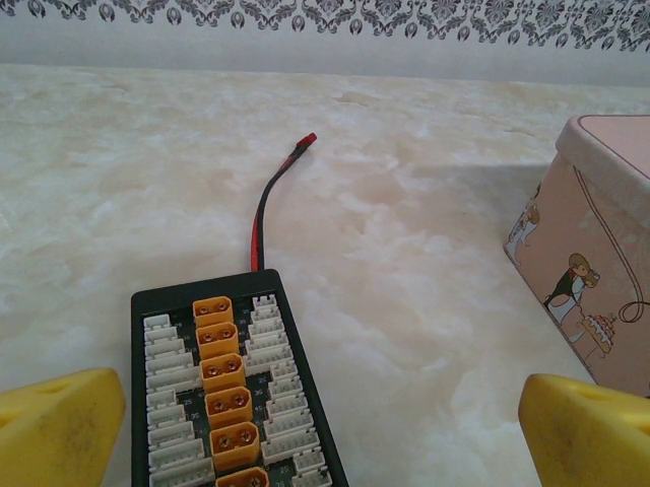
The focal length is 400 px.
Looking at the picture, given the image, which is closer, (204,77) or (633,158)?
(633,158)

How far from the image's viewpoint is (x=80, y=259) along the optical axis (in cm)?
21.2

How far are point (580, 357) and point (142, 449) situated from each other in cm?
19.8

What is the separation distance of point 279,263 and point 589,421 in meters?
0.169

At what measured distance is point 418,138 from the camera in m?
0.340

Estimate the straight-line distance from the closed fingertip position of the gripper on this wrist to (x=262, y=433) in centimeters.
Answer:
6.6

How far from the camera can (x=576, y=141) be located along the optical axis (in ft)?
0.605

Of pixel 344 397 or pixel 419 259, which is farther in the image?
pixel 419 259

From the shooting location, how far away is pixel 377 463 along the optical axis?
15.3 cm

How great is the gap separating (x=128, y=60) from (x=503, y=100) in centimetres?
38.9

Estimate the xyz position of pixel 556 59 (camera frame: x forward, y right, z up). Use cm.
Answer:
(46.2, 27.6, 21.6)

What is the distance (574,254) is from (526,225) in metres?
0.037

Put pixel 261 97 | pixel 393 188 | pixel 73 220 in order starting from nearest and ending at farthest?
pixel 73 220
pixel 393 188
pixel 261 97

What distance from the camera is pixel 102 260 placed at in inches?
8.42

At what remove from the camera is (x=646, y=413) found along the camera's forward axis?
7.2 centimetres

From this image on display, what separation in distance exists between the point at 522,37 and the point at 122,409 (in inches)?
20.38

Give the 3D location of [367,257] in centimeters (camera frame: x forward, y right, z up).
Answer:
(23.3, 2.7, -0.8)

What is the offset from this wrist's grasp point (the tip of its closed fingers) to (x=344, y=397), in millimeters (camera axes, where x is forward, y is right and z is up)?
(78, 8, -32)

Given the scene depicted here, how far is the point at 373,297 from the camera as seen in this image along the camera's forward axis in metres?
0.212

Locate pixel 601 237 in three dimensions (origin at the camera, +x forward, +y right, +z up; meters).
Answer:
(0.177, 0.126, 0.003)

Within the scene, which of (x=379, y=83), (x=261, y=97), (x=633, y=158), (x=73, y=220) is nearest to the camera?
(x=633, y=158)

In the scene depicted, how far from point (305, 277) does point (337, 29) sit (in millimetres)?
310

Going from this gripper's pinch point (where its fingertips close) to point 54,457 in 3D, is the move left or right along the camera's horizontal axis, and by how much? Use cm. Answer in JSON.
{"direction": "left", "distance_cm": 5.0}

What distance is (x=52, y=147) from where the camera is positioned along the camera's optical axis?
284mm

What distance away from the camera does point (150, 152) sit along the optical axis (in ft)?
0.951

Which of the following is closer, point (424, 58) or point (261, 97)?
point (261, 97)

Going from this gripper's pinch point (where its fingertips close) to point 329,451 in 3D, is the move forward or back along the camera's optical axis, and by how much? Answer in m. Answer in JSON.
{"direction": "forward", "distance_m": 0.046}
